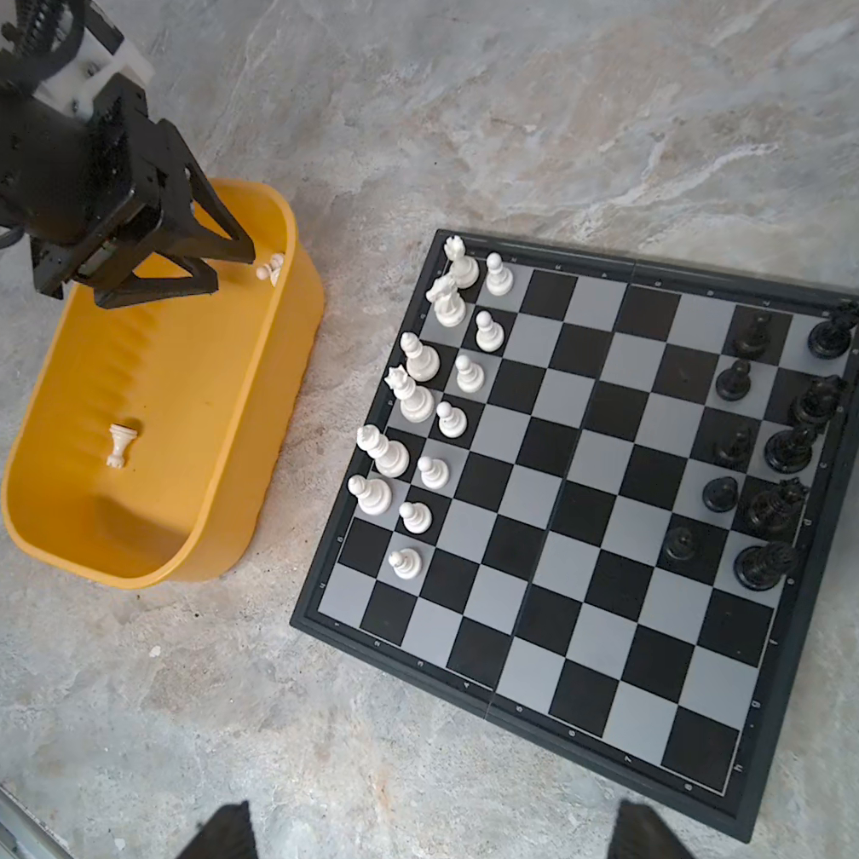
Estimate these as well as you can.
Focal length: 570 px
Someone sees this photo directly on a screen. Which half, left or right, should they look at to find the part of the black-and-grey checked chessboard @ (615, 650)?
[1] right
[2] left
1
If the robot was trying to centre the yellow tray @ (189, 370), did its aim overshoot to the left?
[1] yes
[2] no
2
